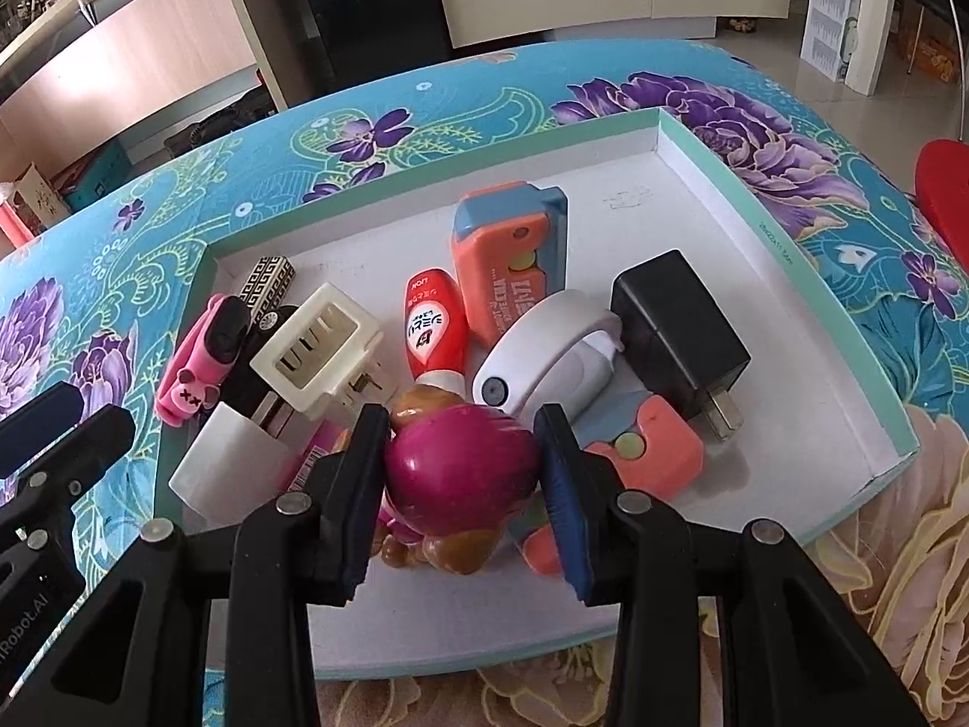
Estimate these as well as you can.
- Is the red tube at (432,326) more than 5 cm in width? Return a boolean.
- false
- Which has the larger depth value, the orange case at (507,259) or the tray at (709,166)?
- the tray
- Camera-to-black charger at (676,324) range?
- roughly 14.2 cm
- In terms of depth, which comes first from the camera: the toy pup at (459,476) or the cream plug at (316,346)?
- the toy pup
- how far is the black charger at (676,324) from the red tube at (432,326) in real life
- roughly 9.5 cm
